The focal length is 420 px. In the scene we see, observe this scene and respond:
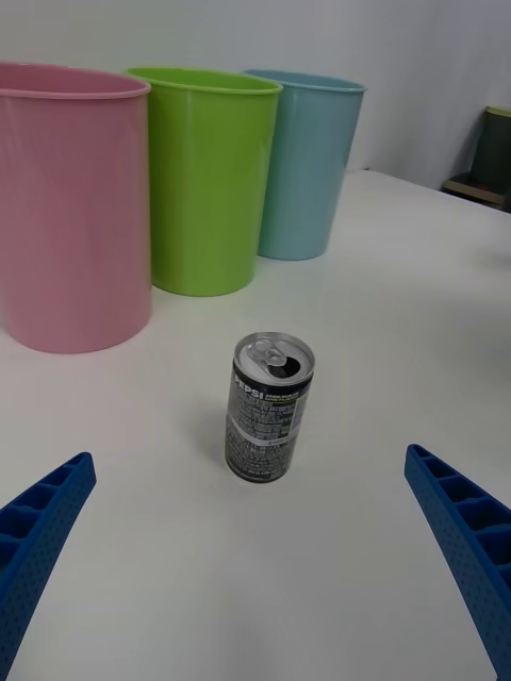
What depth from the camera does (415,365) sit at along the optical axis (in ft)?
1.436

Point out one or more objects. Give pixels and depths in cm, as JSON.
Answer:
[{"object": "can", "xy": [269, 409], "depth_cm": 26.0}]

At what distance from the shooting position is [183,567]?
25.5 centimetres

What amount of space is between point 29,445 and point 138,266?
18.2 cm

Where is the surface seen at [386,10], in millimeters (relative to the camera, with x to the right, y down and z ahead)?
(267, -668, 831)

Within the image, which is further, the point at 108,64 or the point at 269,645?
the point at 108,64

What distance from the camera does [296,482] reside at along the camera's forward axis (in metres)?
0.311

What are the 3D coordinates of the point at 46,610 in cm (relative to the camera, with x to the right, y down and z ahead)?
(-11.6, 14.9, 23.1)

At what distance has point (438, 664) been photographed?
225 mm

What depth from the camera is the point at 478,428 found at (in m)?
0.372

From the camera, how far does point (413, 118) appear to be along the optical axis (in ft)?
3.699

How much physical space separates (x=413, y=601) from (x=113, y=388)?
10.96 inches

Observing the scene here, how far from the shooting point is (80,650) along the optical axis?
217mm

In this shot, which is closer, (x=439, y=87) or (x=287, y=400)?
(x=287, y=400)

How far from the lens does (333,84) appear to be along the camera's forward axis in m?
0.584

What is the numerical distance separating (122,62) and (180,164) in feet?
0.745

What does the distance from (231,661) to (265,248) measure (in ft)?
1.600
